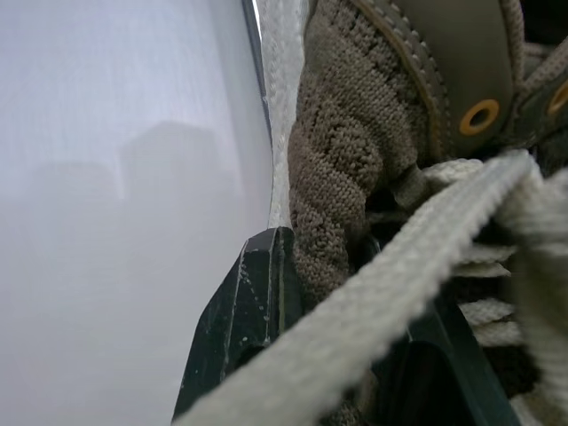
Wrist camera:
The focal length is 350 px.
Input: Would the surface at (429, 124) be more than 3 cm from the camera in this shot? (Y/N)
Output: Y.
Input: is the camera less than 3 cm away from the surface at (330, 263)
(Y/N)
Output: N.
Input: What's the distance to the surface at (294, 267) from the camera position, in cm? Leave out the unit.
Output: 6.8
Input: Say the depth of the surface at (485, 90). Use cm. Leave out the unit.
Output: 6.6
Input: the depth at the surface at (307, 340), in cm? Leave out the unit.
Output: 6.2
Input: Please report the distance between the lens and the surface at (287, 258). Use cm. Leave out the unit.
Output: 6.8
